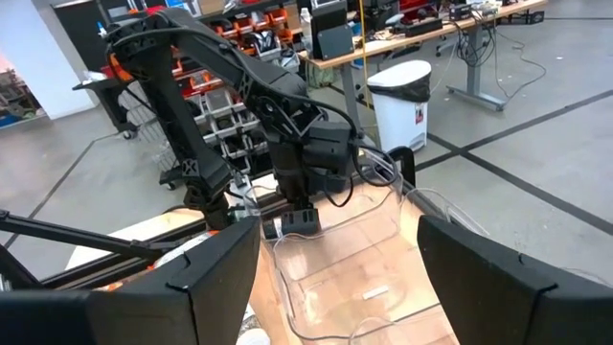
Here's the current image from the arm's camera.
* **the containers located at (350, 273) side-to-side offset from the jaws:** 5.6 centimeters to the right
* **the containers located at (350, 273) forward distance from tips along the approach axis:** 31.4 centimeters
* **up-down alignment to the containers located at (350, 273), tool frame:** 26.8 centimeters down
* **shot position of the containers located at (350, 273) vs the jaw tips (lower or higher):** lower
